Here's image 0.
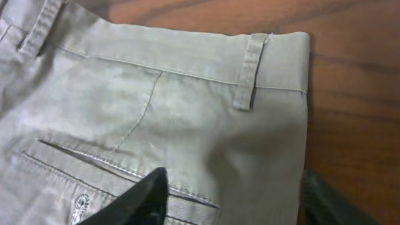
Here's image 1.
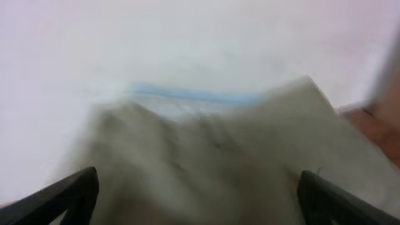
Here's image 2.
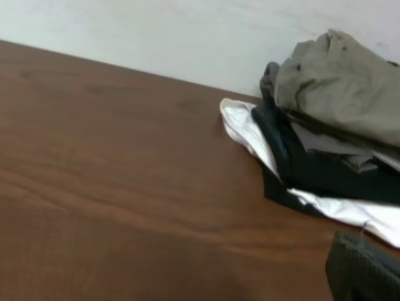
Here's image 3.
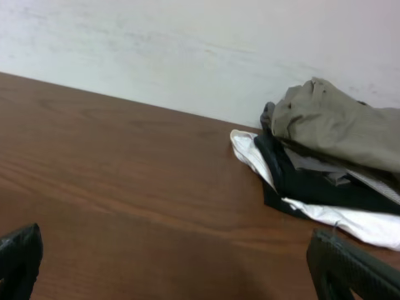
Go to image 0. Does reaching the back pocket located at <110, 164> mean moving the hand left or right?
left
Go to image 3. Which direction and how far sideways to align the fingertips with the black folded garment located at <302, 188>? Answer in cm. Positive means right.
+16.8
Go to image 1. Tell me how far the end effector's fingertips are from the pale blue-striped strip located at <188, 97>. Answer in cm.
17.2
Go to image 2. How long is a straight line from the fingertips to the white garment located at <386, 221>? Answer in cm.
35.8
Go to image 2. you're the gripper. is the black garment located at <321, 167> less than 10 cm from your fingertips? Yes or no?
no
